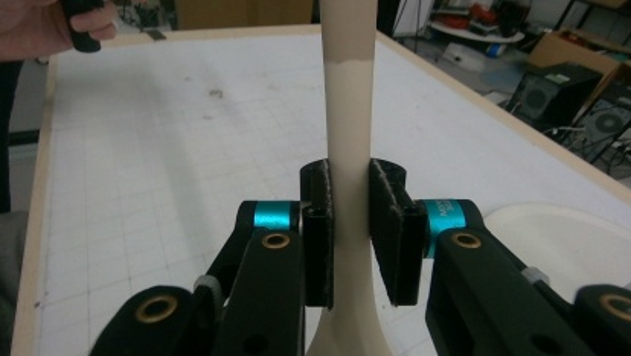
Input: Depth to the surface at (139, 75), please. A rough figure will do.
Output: About 43cm
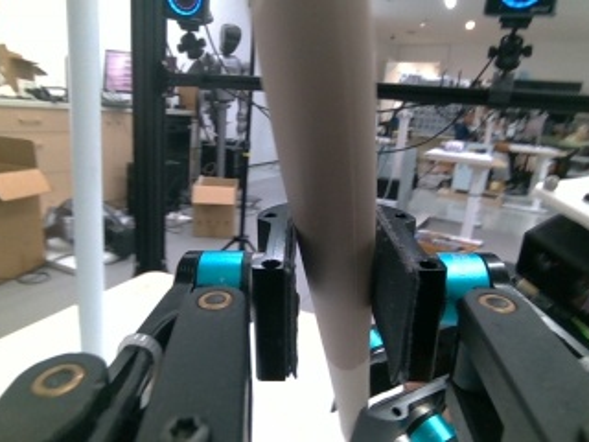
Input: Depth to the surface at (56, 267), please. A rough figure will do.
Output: About 210cm
